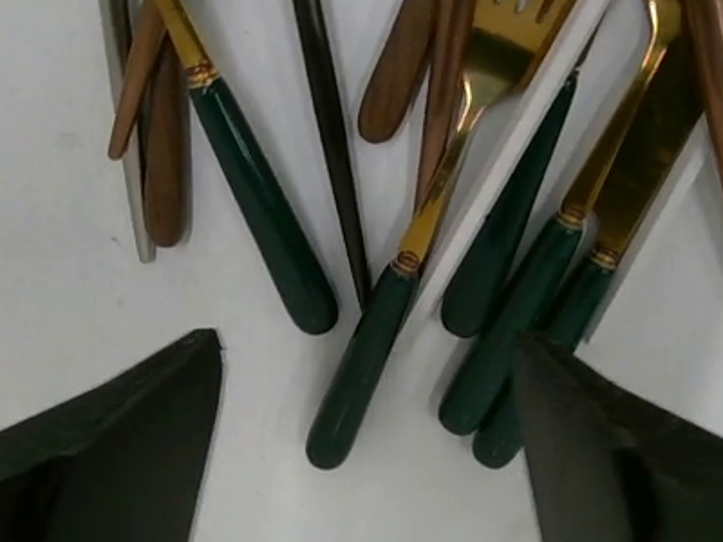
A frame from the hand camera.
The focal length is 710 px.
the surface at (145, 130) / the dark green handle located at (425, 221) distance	0.08 meters
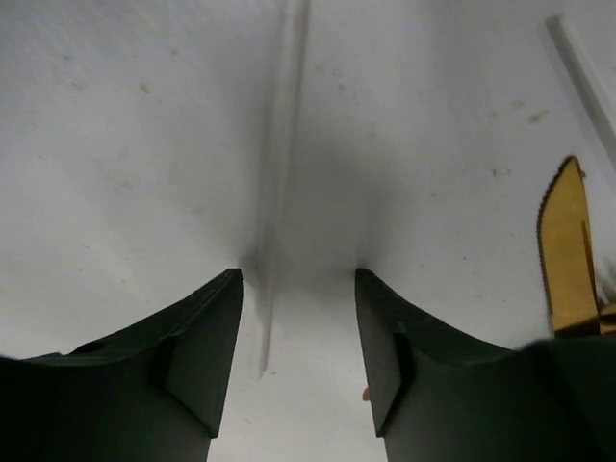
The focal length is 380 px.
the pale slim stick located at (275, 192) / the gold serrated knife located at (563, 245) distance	0.10 meters
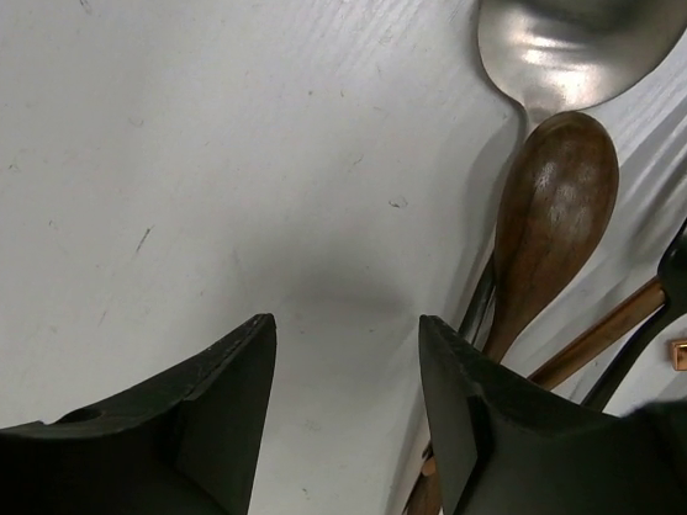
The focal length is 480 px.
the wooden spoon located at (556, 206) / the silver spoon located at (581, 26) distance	0.05 meters
